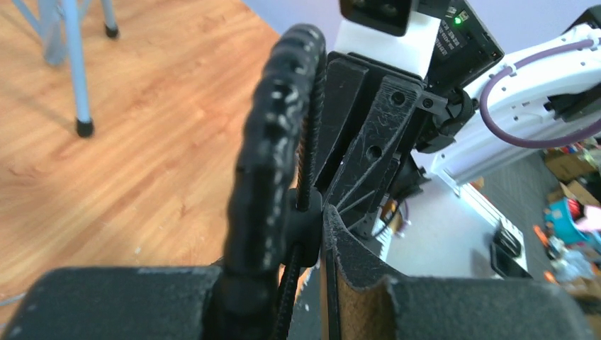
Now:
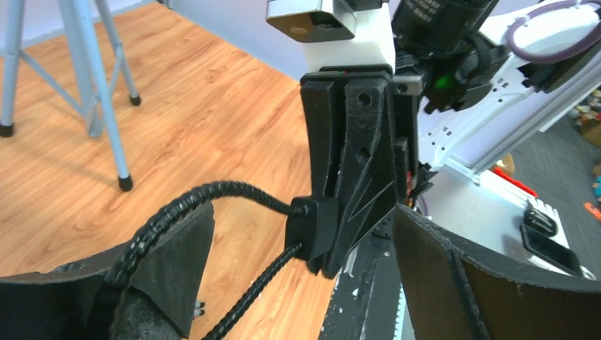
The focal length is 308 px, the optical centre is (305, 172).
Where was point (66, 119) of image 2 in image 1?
[17, 34]
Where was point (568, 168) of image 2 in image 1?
[527, 191]
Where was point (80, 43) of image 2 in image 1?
out of view
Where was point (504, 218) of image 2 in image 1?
[476, 233]
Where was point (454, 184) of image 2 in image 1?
[437, 192]
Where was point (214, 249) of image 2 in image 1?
[180, 222]
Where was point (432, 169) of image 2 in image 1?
[426, 175]
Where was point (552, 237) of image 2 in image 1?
[515, 259]
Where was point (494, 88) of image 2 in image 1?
[513, 106]
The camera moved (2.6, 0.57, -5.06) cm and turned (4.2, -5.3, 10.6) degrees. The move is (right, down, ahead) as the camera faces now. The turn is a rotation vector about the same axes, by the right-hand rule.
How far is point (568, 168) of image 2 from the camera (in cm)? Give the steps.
Same point in image 1: (527, 191)
Lens distortion: small
With the camera's turn undone = (527, 191) rotated by (-4.2, 5.3, -10.6) degrees = (576, 169)
Parallax in x = 576 - 568 = 8 px, too small to triangulate
Estimated depth ≈ 315.3 cm
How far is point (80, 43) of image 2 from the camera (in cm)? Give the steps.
Same point in image 1: out of view, so can't triangulate
Estimated depth ≈ 36.2 cm
